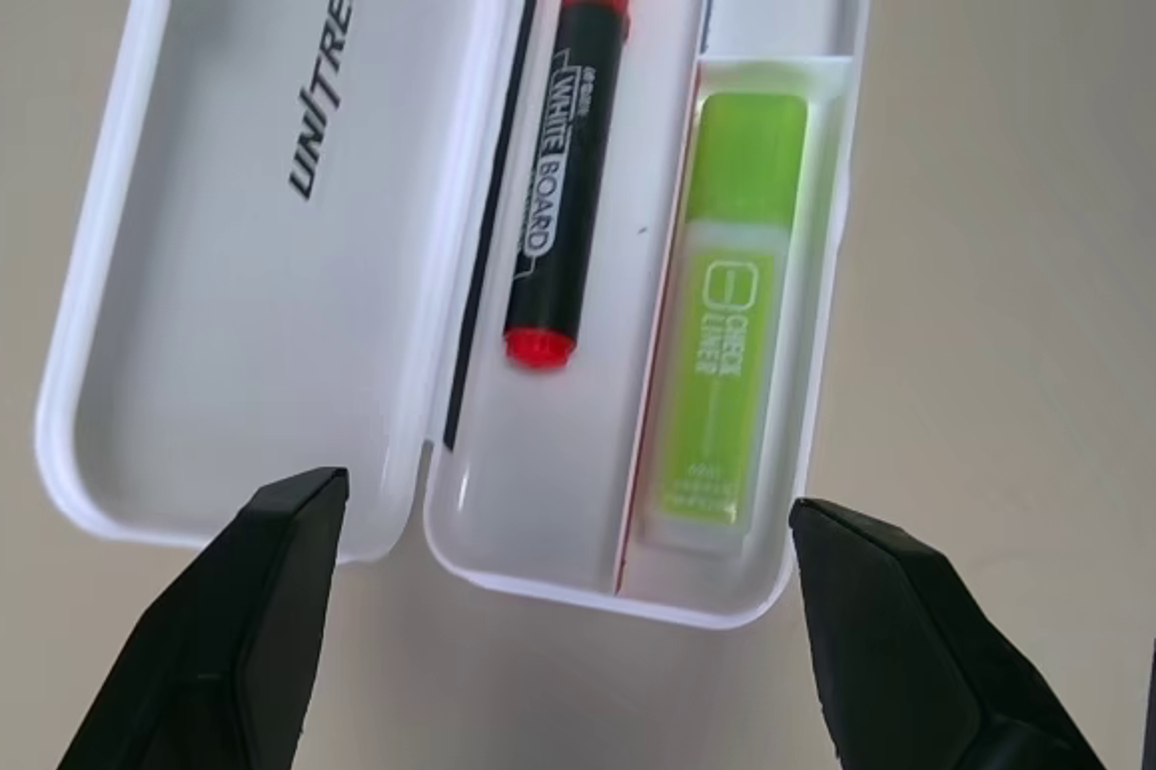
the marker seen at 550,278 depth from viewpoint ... 191 millimeters
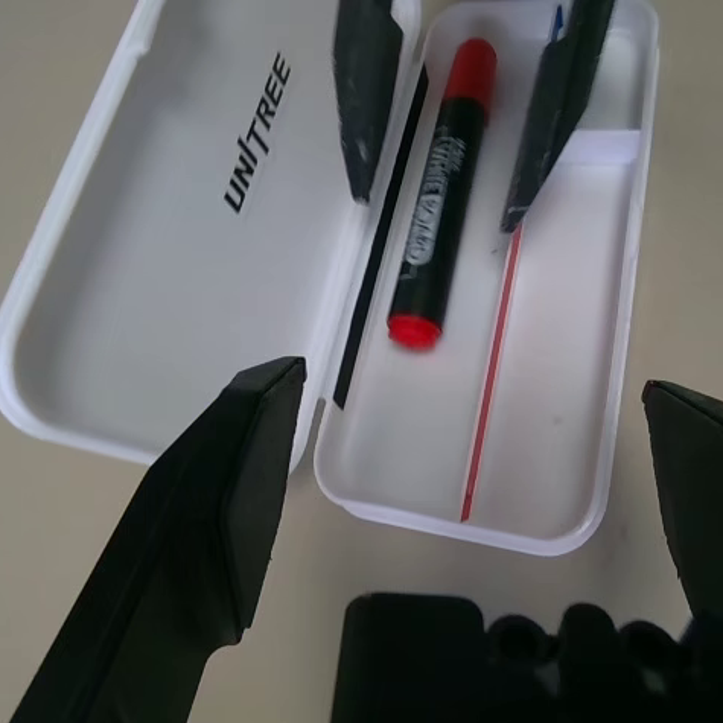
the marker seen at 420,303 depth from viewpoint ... 192 millimeters
